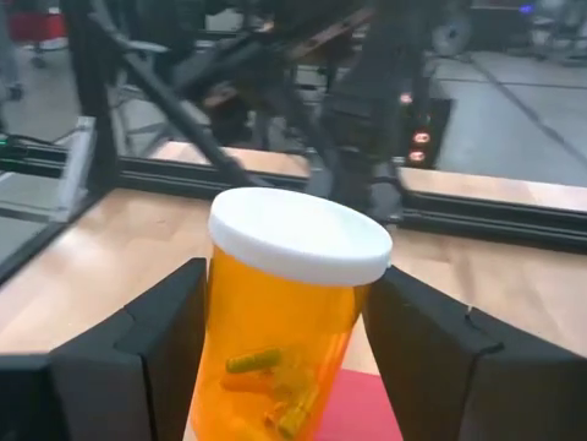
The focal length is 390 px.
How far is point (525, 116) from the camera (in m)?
3.595
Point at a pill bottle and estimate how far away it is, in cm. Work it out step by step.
Pixel: (292, 321)
Edges: (207, 311), (353, 327)
Span in pixels = sqrt((353 - 207)^2 + (327 - 311)^2) = 147 px
Physical span ≈ 3.6 cm
Distance = focal length * physical span / span in pixels = 390 * 3.6 / 147 = 9.6 cm
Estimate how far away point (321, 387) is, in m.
0.097
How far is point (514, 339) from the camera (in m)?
0.060
